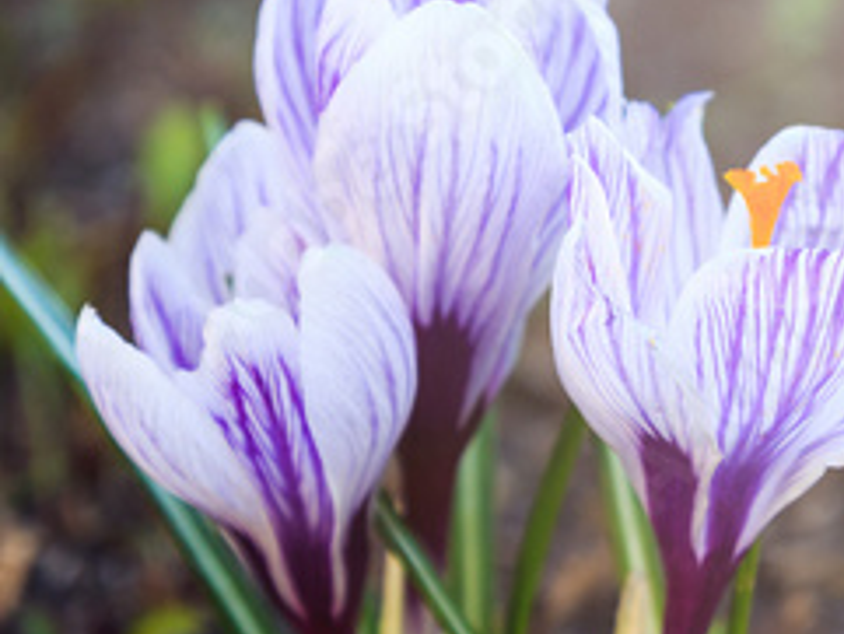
**How big is the striped petal at (450, 176) along its longest side? Roughly is fine.**
Around 4 centimeters long.

